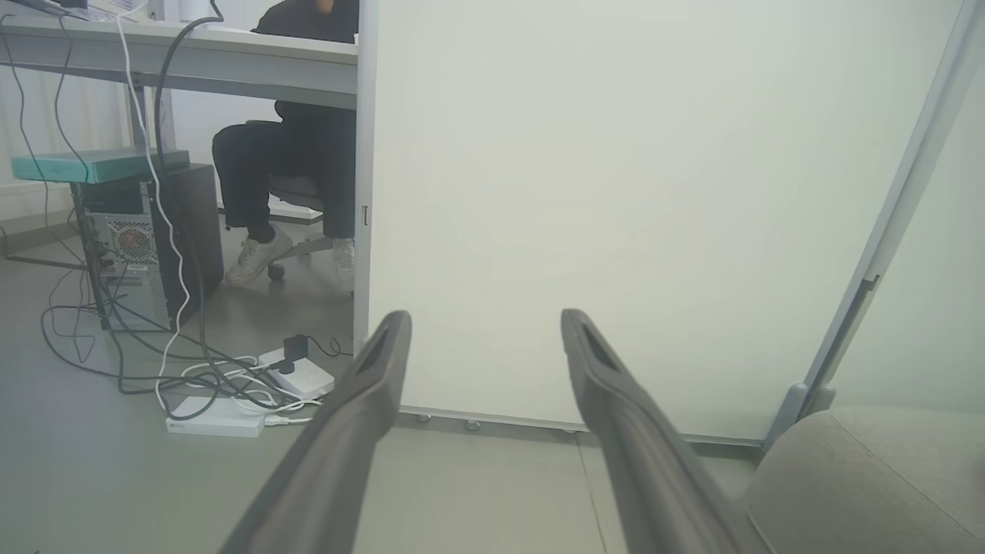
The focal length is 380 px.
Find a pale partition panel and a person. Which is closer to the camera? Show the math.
Pale partition panel: pixel (615, 192), depth ≈ 67.0 cm
Person: pixel (292, 154), depth ≈ 130.5 cm
Compare the depths: 67.0 < 130.5
Closer to the camera: pale partition panel
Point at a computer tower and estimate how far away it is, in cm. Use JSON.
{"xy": [138, 245], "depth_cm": 101.1}
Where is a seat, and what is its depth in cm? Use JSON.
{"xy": [863, 476], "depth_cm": 45.8}
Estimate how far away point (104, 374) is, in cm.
89.7
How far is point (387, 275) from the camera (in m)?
0.723
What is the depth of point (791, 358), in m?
0.807
